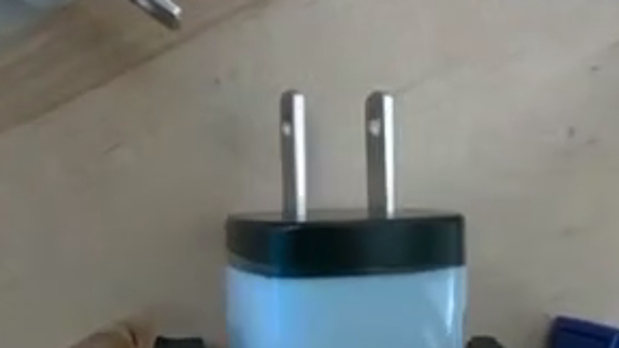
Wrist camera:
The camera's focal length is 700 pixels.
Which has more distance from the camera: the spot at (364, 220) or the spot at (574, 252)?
the spot at (574, 252)
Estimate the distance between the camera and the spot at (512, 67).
11.4 centimeters
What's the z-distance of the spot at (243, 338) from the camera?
8.8 centimeters
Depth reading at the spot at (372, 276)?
8.5 centimeters
